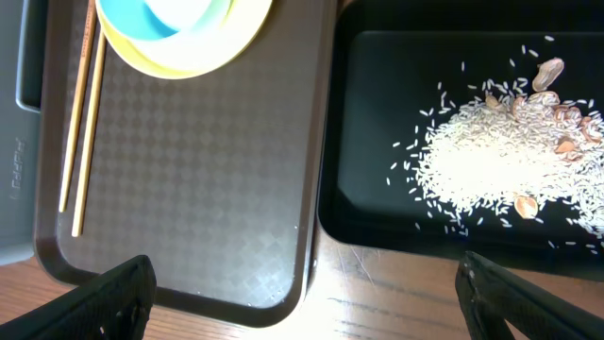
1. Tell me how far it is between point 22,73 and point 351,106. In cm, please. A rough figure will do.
Roughly 33 cm in a straight line.
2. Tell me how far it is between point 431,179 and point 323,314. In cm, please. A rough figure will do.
Roughly 15 cm in a straight line.
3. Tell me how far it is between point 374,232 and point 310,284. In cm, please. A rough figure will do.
Roughly 8 cm in a straight line.
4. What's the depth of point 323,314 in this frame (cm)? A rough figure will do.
I'd estimate 28 cm.
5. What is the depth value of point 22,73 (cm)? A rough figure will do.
I'd say 31 cm.
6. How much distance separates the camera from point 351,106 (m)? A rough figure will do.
That's 0.27 m.
